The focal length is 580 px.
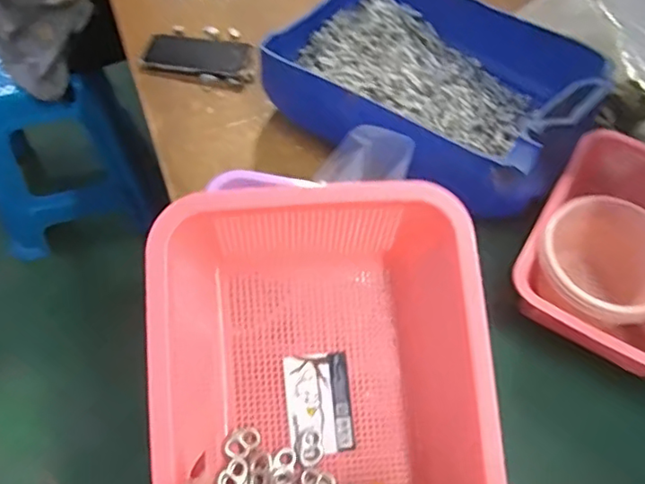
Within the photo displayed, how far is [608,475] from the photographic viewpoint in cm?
58.7

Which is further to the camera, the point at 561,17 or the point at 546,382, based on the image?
the point at 561,17

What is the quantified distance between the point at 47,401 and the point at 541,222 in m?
1.27

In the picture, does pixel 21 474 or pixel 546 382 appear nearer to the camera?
pixel 546 382

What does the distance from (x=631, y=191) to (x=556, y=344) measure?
0.26 m

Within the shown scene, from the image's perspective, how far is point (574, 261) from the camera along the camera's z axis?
0.74 meters

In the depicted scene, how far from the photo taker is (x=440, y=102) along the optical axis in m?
0.86

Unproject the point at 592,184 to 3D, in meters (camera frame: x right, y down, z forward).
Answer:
(0.375, -0.076, 0.815)

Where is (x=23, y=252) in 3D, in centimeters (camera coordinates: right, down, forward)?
(-76.2, 3.3, 149.5)

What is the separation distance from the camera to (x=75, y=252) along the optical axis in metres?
1.50

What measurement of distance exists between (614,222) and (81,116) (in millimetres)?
1145

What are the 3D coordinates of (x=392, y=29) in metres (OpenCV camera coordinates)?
(0.108, -0.320, 0.931)

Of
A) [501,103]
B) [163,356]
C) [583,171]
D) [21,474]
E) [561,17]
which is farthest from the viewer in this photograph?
[21,474]

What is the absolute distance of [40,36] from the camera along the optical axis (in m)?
1.18

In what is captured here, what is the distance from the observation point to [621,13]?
107.8 centimetres

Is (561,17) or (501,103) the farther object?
(561,17)

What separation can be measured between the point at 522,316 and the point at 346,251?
1.219 feet

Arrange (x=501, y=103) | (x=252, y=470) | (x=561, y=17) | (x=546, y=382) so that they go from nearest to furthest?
(x=252, y=470) < (x=546, y=382) < (x=501, y=103) < (x=561, y=17)

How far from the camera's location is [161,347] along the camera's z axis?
0.33 metres

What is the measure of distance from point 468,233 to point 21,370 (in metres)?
1.44

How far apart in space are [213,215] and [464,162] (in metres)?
0.41

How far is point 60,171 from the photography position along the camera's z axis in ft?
5.94

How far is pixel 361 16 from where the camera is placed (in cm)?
92.5
